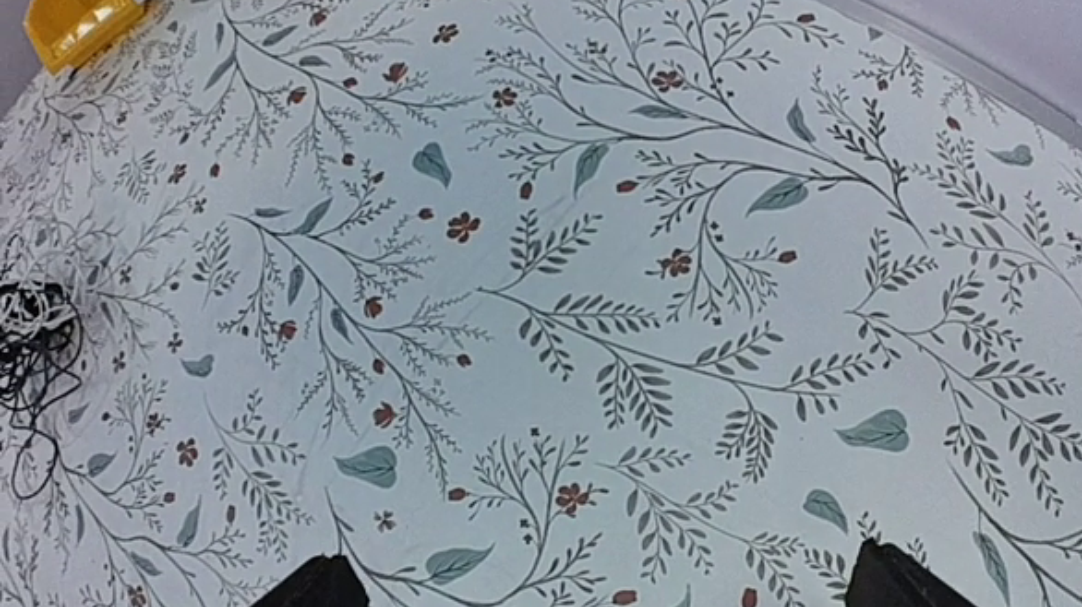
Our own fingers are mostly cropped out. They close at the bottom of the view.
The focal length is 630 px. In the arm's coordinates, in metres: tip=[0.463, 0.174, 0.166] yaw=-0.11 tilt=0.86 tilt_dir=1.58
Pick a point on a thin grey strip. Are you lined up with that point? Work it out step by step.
Thin grey strip: at (1010, 91)
Spot straight below the gripper: (659, 554)
Offset right in the picture: about 0.225 m
Offset up in the picture: about 0.222 m
Picture right, in the arm's axes = (cos(yaw), sin(yaw)) = (cos(-0.11), sin(-0.11)) = (0.994, -0.110)
Picture up, in the arm's axes = (-sin(yaw), cos(yaw)) = (0.110, 0.994)
Move = offset right * picture right + offset up * picture up = 0.225 * (0.994, -0.110) + 0.222 * (0.110, 0.994) = (0.248, 0.196) m
Goal = tip + move = (0.463, 0.174) + (0.248, 0.196) = (0.711, 0.370) m
Length of the move = sqrt(0.248^2 + 0.196^2) = 0.316 m
Lined up (within 0.02 m)? 0.316 >= 0.02, so no
